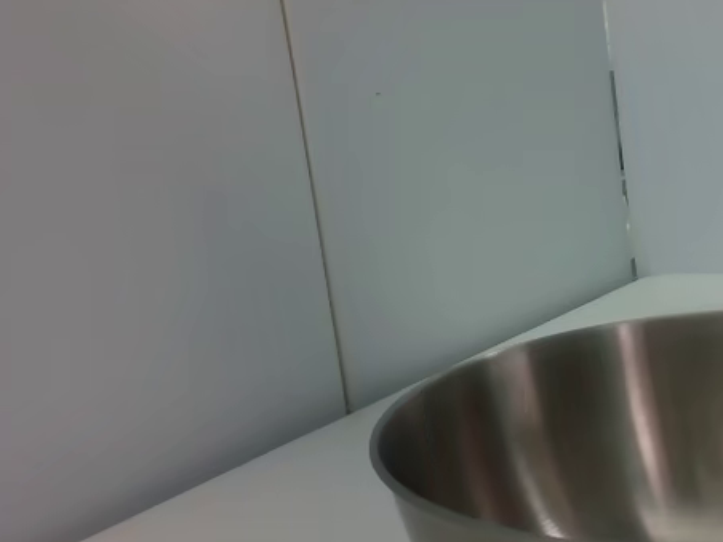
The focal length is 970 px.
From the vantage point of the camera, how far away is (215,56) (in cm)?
57.4

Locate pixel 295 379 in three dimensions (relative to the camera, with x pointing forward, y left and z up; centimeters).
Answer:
(62.7, 4.2, -7.0)

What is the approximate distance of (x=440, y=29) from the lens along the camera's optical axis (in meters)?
0.707

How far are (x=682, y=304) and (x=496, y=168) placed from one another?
18.4cm

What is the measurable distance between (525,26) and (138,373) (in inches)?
16.70

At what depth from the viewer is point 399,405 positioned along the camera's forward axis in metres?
0.349

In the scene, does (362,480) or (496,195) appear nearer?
(362,480)

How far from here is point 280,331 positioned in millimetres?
618

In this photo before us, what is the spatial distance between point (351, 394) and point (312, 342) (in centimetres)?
5.2

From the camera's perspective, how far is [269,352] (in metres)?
0.612

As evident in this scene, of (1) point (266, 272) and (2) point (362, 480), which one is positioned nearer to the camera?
(2) point (362, 480)

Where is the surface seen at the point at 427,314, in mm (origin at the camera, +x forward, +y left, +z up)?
(711, -49, -32)

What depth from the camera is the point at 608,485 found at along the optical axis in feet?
1.286

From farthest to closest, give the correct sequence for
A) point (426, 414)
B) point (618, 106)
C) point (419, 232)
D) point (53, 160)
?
point (618, 106), point (419, 232), point (53, 160), point (426, 414)

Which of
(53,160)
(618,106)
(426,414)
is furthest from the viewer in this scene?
(618,106)

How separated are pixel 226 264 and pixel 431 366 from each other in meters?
0.199

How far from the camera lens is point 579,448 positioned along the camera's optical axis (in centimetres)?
39.5

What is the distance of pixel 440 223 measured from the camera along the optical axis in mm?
717

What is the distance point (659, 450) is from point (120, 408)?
29.4 cm

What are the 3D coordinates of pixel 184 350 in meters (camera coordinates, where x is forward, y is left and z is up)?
(0.571, 0.102, -0.046)

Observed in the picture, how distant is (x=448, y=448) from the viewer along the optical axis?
0.362m

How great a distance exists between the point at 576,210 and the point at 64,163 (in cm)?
46.8

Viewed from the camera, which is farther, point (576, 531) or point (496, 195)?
point (496, 195)
